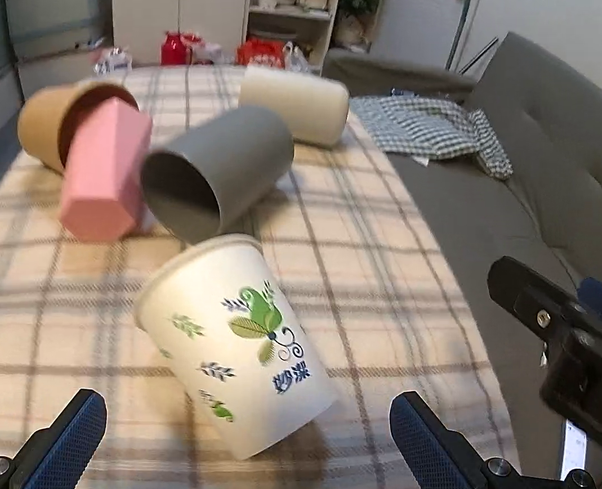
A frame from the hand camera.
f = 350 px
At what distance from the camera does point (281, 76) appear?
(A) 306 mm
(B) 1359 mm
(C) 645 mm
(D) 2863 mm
(A) 306 mm
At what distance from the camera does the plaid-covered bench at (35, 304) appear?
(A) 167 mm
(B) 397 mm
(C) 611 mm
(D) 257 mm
(A) 167 mm
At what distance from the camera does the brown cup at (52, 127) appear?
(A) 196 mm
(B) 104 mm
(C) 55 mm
(A) 196 mm
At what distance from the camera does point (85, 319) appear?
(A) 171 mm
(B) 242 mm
(A) 171 mm
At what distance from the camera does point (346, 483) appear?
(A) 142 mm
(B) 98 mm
(A) 142 mm
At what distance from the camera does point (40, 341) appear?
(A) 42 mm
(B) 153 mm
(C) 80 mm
(B) 153 mm
